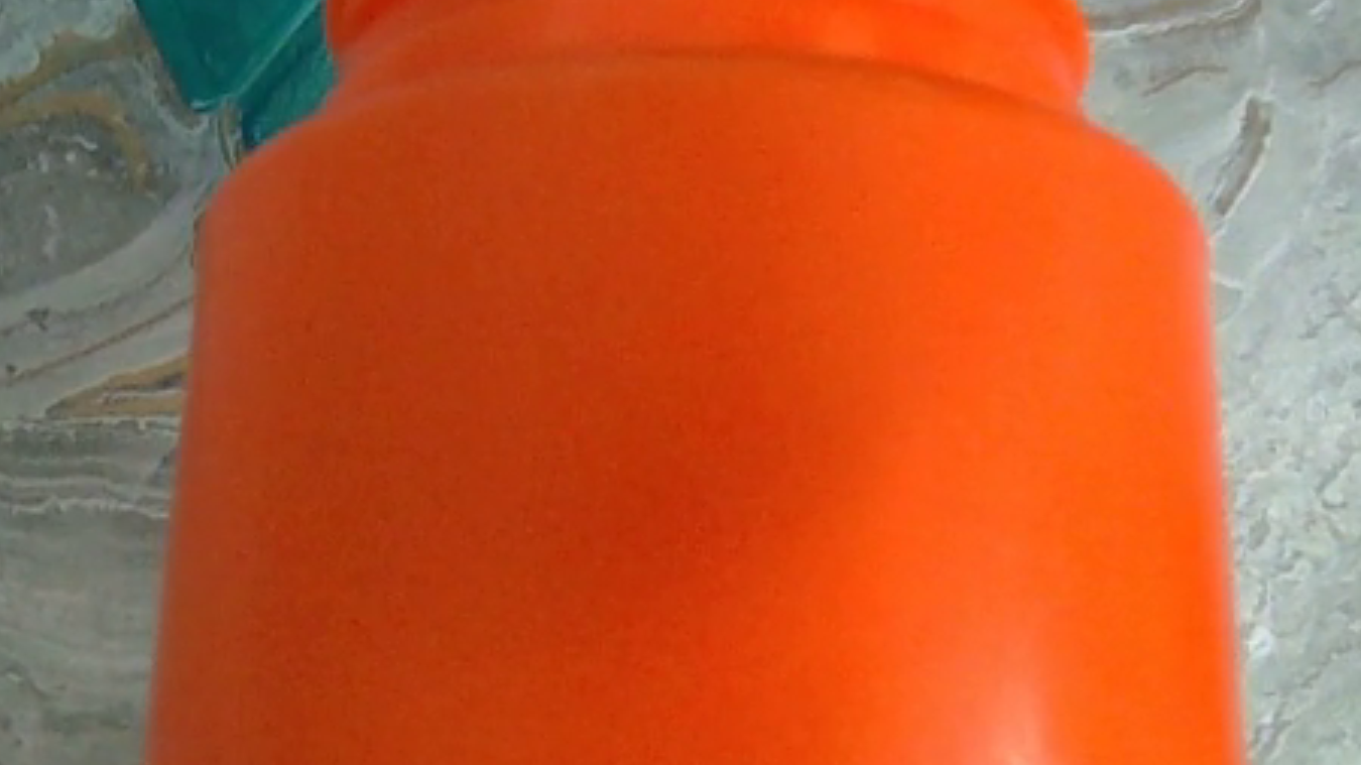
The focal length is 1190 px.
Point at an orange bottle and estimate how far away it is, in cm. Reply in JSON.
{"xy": [703, 503], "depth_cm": 5.2}
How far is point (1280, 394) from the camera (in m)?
0.189
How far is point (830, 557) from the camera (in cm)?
5.1
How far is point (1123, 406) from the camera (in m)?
0.059
